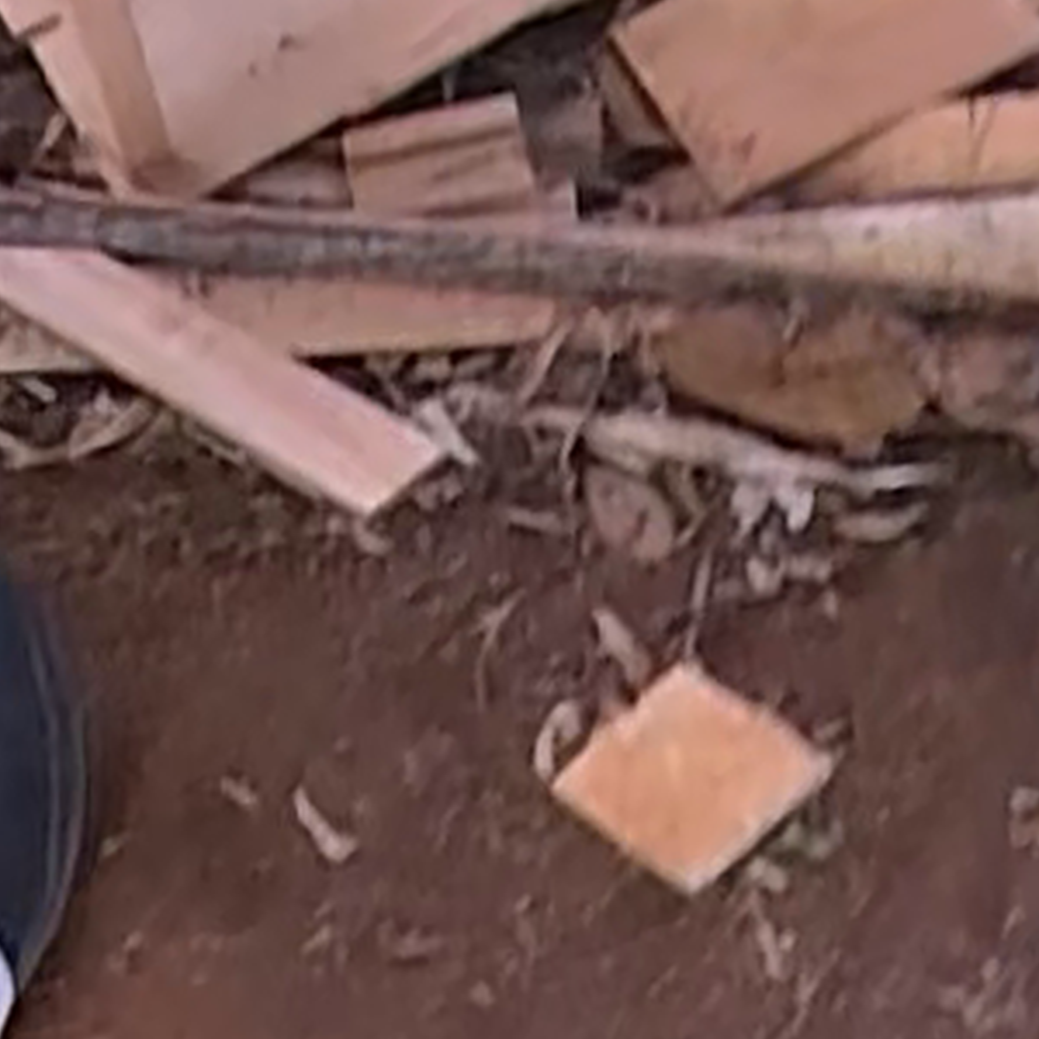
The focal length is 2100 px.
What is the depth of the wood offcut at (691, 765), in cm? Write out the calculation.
Edge pixels: (606, 719), (761, 845)
Actual size: about 5.7 cm
Apparent size = sqrt((761 - 606)^2 + (845 - 719)^2) = 200 px
Distance from the camera = focal length * actual size / apparent size = 2100 * 5.7 / 200 = 59.9 cm
